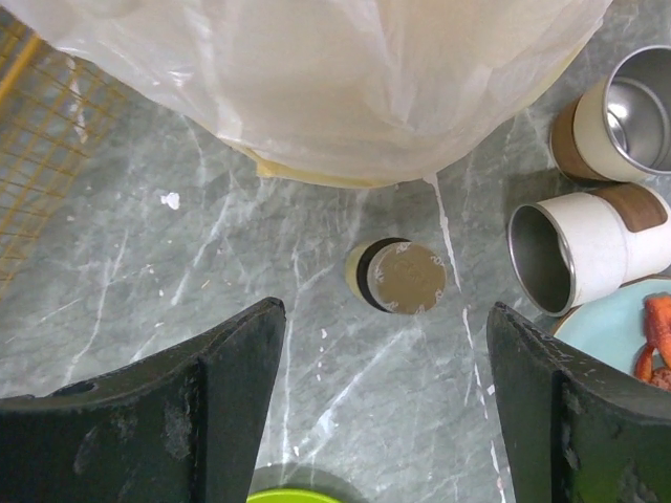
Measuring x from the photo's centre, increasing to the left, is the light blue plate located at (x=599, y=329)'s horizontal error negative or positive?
negative
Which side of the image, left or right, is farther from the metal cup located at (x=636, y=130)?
left
